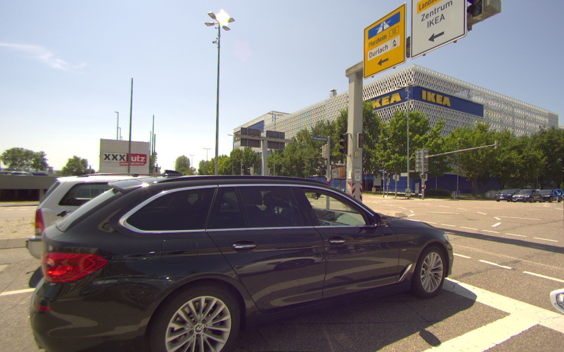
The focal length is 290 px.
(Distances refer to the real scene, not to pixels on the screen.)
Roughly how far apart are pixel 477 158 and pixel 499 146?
9454mm

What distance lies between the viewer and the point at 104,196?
2182 mm

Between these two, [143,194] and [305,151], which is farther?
[305,151]

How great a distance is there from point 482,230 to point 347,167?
480 cm

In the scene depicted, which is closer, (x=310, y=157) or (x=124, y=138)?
(x=124, y=138)

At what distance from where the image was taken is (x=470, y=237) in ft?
24.5

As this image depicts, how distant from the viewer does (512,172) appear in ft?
214

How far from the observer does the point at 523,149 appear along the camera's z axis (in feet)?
186

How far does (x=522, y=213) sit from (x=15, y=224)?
764 inches

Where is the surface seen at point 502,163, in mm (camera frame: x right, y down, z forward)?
(41949, -2758, 55685)

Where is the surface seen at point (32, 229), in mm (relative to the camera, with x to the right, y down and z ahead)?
(-3572, 695, 4099)

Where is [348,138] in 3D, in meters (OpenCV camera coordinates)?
(2.55, -1.50, 11.40)

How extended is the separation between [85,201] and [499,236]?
30.0ft

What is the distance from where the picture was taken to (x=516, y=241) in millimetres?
7155

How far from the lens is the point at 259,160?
28.5 meters

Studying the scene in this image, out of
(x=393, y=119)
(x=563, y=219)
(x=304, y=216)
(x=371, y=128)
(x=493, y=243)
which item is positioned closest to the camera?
(x=304, y=216)

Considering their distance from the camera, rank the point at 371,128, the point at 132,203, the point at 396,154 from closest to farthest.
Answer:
the point at 132,203 → the point at 396,154 → the point at 371,128

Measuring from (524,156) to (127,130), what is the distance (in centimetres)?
6654

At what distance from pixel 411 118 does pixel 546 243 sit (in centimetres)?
4956

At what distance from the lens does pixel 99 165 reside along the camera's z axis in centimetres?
3211

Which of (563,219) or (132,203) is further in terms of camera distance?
(563,219)

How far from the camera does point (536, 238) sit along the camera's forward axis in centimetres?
745

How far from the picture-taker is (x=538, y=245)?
6721 millimetres
